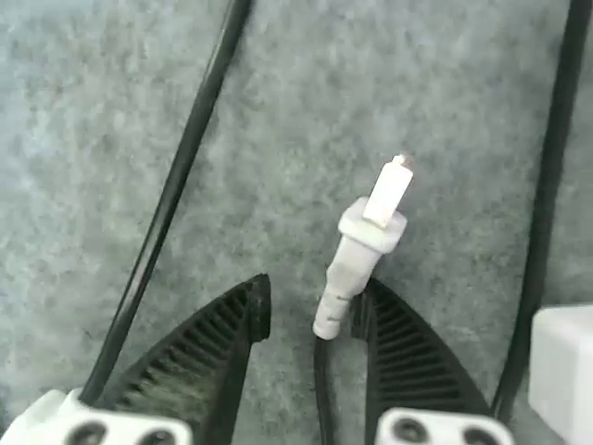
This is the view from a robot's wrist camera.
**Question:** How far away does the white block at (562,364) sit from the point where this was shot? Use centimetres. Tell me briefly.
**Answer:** The white block at (562,364) appears at a camera distance of 10.1 centimetres.

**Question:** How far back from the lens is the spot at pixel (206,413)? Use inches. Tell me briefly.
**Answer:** The spot at pixel (206,413) appears at a camera distance of 3.4 inches.

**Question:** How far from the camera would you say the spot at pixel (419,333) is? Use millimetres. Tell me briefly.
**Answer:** The spot at pixel (419,333) has a depth from the camera of 98 millimetres.

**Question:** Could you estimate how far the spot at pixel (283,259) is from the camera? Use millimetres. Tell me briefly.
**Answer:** The distance between the lens and the spot at pixel (283,259) is 122 millimetres.

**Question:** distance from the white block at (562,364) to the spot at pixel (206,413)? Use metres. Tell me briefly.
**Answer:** distance from the white block at (562,364) to the spot at pixel (206,413) is roughly 0.084 metres

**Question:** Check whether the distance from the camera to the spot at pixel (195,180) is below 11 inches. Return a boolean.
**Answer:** true

